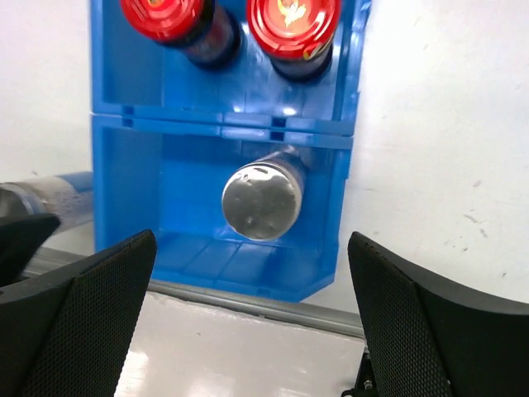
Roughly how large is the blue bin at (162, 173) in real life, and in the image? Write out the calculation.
Real size ≈ 23.9 cm
Opposite edges: (94, 196), (339, 221)
Apparent size = sqrt((339 - 94)^2 + (221 - 196)^2) = 246 px
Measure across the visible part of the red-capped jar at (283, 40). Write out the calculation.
Real size ≈ 5.4 cm
Opposite edges: (256, 40), (332, 40)
Apparent size = 332 - 256 = 76 px
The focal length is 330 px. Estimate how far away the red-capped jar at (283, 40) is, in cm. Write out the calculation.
Depth = focal length * real size / apparent size = 330 * 5.4 / 76 = 23.4 cm
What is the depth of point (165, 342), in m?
0.453
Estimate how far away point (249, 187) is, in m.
0.236
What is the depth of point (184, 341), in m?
0.448
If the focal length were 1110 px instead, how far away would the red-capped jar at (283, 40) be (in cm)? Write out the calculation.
Depth = focal length * real size / apparent size = 1110 * 5.4 / 76 = 78.9 cm
